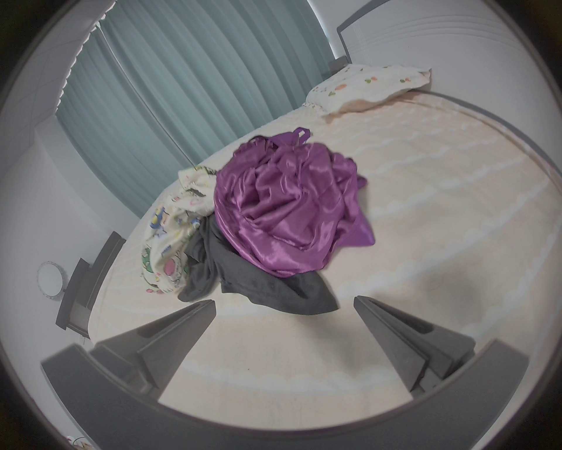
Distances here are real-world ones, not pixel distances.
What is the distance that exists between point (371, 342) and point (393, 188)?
182mm

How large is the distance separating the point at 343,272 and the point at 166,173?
2146 mm

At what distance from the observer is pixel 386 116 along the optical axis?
30.8 cm

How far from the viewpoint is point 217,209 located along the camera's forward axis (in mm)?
193

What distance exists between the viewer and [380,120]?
305 millimetres

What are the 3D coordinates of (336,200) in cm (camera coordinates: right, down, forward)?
(6.2, -2.8, 16.1)

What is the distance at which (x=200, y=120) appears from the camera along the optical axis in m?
1.17

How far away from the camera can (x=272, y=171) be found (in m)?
0.19

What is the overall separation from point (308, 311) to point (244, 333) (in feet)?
0.25

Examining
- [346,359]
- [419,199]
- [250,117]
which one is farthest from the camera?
[250,117]

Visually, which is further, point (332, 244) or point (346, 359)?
point (332, 244)

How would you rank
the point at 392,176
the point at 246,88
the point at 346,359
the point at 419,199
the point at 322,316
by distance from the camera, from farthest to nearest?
the point at 246,88, the point at 392,176, the point at 419,199, the point at 322,316, the point at 346,359

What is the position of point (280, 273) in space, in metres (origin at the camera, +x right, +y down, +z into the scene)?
(0.000, 0.048, 0.151)

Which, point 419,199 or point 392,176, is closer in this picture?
point 419,199

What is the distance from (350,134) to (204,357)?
49.1cm

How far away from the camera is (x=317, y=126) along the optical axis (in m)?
0.44

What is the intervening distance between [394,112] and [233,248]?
546mm

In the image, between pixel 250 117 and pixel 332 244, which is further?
pixel 250 117

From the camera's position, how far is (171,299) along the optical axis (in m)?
0.23

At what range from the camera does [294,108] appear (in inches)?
45.39

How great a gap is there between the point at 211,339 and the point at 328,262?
168 millimetres

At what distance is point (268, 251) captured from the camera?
159mm

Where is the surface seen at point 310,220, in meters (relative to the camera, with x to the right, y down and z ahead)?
(0.031, -0.005, 0.157)
